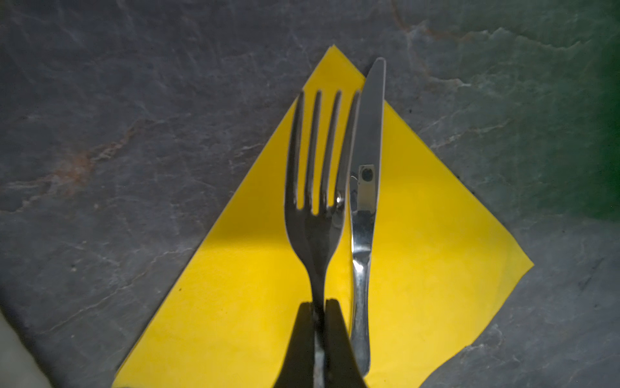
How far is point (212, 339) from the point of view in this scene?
12.7 centimetres

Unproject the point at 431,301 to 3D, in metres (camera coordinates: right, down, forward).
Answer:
(0.081, 0.071, 0.149)

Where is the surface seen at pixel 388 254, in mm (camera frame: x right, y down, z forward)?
(45, 36, 131)

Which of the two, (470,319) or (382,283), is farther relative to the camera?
(470,319)

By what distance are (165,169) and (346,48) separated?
0.094m

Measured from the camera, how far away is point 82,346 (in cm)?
11.6

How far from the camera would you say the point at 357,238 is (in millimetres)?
122

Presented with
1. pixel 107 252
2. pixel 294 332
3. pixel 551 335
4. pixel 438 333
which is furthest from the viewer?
pixel 551 335

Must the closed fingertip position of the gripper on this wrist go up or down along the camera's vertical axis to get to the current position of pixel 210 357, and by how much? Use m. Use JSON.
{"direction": "down", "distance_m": 0.043}

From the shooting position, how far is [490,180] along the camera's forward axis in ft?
0.426

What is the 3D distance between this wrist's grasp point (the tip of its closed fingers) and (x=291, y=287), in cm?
3.4

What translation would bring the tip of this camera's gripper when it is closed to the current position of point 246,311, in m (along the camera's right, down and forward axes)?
(-0.038, 0.014, 0.031)

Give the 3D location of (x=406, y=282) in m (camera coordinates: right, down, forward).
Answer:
(0.060, 0.055, 0.140)

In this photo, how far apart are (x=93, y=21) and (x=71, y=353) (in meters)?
0.152

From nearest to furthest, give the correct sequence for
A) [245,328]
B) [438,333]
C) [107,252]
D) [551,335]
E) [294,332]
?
[294,332] → [107,252] → [245,328] → [438,333] → [551,335]

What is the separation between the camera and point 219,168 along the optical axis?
0.101 meters

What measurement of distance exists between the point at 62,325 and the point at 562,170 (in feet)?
0.972

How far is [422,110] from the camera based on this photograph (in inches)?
4.31

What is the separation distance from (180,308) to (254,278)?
0.138 ft

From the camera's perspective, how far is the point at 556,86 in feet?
0.389

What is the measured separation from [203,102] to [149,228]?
2.44 inches

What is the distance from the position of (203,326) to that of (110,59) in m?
0.126

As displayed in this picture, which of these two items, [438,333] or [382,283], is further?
[438,333]

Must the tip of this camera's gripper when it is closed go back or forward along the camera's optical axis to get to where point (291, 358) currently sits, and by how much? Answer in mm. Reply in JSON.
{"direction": "back", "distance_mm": 28}

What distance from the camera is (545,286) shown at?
6.69 inches

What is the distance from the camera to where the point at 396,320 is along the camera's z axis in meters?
0.148

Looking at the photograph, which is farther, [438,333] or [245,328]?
[438,333]
